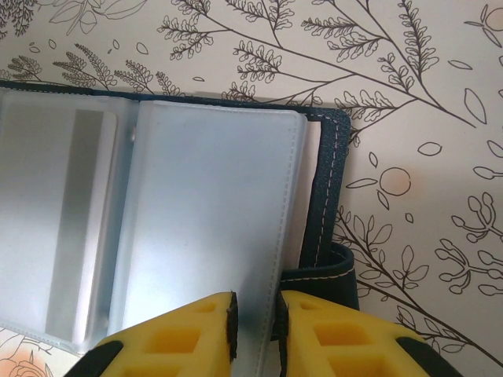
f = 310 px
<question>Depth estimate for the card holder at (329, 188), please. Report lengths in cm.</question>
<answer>9.3</answer>
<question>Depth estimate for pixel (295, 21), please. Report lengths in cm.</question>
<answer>10.5</answer>
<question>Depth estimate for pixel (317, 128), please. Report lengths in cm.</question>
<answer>9.3</answer>
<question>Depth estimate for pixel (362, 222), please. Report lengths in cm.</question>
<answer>9.7</answer>
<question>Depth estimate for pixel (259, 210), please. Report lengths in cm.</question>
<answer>9.3</answer>
